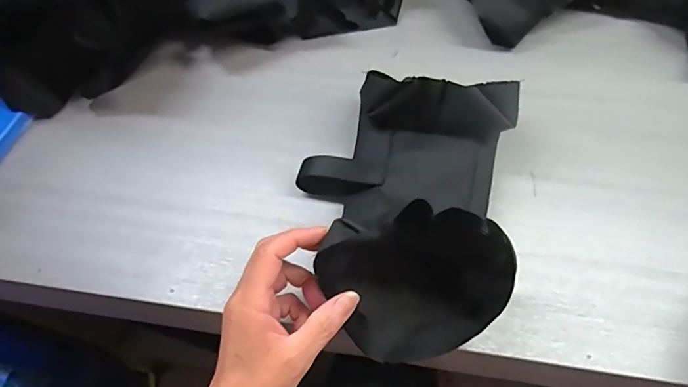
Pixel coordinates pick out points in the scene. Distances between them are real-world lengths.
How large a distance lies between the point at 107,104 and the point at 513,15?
466 millimetres

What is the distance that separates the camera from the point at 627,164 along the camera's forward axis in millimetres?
460

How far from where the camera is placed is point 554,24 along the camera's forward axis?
0.543 metres

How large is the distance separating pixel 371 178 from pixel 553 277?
0.184 m

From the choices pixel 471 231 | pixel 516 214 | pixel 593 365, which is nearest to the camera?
pixel 471 231

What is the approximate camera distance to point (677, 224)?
42.8 cm

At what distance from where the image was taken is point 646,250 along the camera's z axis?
417 millimetres

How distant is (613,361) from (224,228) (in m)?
0.354

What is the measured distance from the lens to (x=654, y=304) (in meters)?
0.396

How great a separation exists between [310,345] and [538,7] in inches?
17.22

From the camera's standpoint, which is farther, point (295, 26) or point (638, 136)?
point (295, 26)

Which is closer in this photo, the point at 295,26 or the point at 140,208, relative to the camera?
the point at 140,208

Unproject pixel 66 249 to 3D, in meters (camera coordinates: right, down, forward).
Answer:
(-0.260, 0.053, 0.433)

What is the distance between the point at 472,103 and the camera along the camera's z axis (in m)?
0.420

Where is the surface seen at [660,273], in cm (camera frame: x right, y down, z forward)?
(27.9, 7.0, 40.7)

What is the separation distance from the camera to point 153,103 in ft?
1.702

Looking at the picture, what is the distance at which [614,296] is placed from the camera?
1.310 feet

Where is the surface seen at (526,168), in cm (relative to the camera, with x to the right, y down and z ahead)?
(18.1, -2.4, 45.8)

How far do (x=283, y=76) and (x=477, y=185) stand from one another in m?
0.247

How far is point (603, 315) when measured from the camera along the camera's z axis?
392 millimetres

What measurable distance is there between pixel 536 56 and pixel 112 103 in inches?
19.05

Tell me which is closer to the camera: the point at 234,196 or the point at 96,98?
the point at 234,196

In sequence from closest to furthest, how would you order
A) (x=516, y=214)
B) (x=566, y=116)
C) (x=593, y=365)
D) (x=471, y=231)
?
(x=471, y=231), (x=593, y=365), (x=516, y=214), (x=566, y=116)
